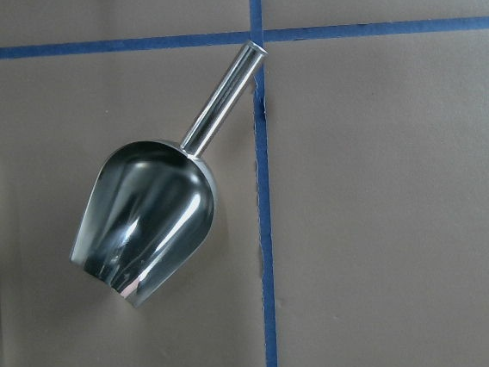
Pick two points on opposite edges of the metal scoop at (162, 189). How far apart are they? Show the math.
Actual size ≈ 22.7 cm
Opposite edges: (99, 279), (262, 48)
Size in the image = √((262 − 99)² + (279 − 48)²) = 283 px
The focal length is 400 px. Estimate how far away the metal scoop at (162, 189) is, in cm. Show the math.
Depth = focal length × actual size ÷ size in the image = 400 × 22.7 ÷ 283 = 32.1 cm
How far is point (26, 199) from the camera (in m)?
0.353
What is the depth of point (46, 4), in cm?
34.6
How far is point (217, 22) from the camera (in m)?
0.340
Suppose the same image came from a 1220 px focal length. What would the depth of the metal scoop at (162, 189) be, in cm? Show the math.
Depth = focal length × actual size ÷ size in the image = 1220 × 22.7 ÷ 283 = 97.9 cm
